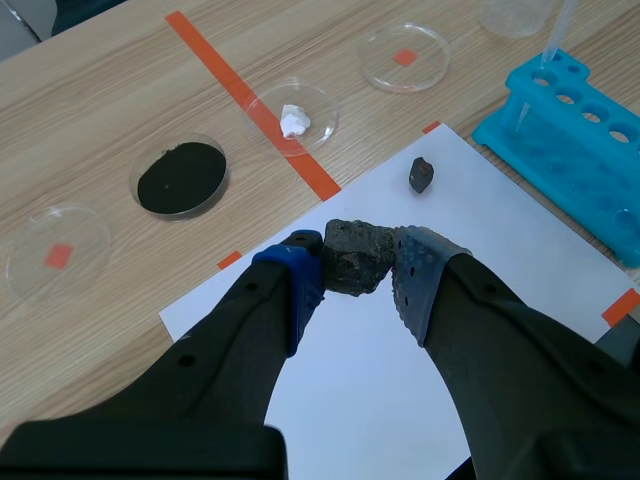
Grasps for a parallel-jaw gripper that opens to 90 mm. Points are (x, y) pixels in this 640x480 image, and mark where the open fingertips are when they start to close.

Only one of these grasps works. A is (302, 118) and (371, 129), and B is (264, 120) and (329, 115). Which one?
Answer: B

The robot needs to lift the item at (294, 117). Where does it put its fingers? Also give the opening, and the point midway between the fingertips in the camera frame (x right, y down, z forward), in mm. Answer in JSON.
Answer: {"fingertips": [[271, 129], [321, 119]], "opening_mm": 48, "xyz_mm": [-25, -114, 364]}

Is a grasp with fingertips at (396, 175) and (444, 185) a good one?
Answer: Yes

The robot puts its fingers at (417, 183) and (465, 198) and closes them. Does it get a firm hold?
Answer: No

